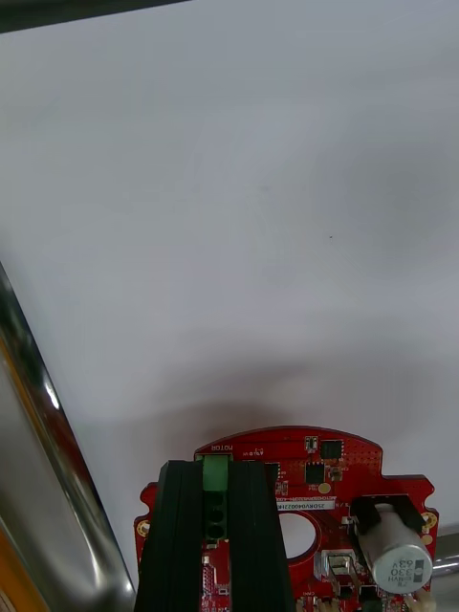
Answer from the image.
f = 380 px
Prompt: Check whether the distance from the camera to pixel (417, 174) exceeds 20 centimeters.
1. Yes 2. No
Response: 2

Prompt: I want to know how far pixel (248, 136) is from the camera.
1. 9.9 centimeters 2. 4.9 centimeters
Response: 1

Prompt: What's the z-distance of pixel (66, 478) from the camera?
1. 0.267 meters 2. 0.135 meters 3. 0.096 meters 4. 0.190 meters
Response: 2

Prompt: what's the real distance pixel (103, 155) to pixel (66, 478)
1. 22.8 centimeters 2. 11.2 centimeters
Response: 2

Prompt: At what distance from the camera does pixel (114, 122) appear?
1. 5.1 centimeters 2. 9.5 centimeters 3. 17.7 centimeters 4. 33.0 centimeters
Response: 2

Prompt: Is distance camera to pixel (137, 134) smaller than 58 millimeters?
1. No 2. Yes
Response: 1

